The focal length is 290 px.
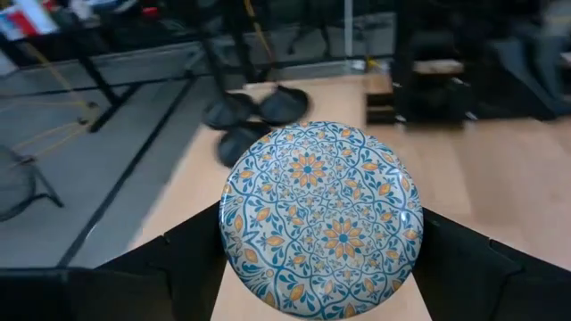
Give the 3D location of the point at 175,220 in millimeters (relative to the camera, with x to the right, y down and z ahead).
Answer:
(-101, 51, 257)

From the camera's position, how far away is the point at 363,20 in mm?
2600

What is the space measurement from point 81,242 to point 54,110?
2.052 metres

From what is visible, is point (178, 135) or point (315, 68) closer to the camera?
point (178, 135)

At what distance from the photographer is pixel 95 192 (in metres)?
1.910

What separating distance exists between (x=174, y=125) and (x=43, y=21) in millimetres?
1021

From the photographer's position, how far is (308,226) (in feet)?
0.270

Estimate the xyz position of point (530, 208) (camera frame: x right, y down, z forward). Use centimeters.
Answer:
(29.9, 5.5, 35.3)

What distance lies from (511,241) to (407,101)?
0.264 metres

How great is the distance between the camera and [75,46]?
2259 millimetres

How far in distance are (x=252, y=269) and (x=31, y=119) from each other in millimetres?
3836

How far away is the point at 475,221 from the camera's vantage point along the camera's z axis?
356mm

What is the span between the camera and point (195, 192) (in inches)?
10.94

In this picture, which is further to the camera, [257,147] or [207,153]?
[207,153]

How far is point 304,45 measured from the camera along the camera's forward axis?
2.740 meters

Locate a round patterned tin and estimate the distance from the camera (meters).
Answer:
(323, 214), 0.084 meters

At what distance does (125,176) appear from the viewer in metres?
1.963

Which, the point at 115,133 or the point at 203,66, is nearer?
the point at 115,133
